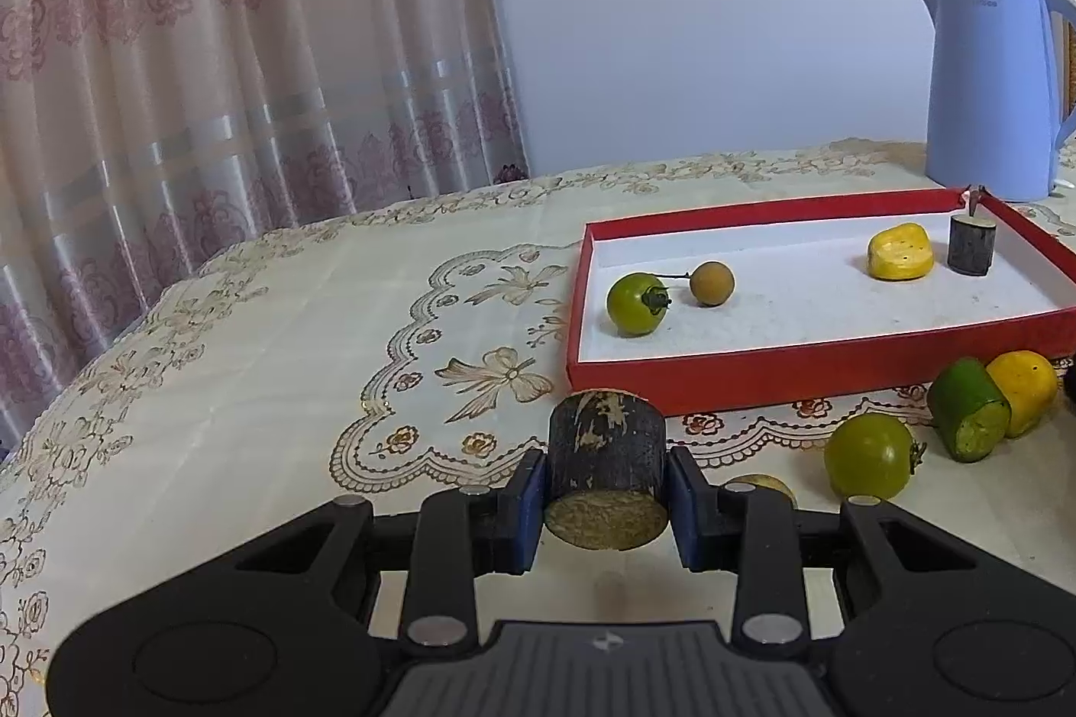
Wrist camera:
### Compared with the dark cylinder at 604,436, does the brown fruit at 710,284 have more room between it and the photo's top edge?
no

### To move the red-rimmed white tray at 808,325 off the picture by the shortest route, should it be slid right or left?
right

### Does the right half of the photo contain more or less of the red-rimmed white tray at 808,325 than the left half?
more

